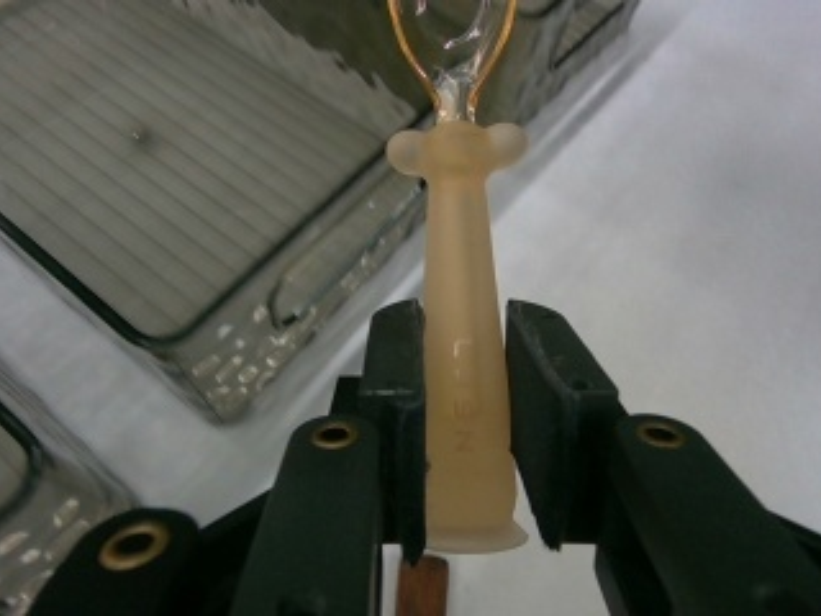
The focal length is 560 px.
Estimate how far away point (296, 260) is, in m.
0.16
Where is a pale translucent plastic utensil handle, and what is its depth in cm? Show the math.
Pixel: (452, 155)
Endpoints: (456, 121), (456, 550)
Size in the image = 550 - 121 = 429 px
Actual size: about 6.7 cm
Depth = focal length * actual size / size in the image = 560 * 6.7 / 429 = 8.7 cm
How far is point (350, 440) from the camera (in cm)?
6.7
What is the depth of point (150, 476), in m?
0.19
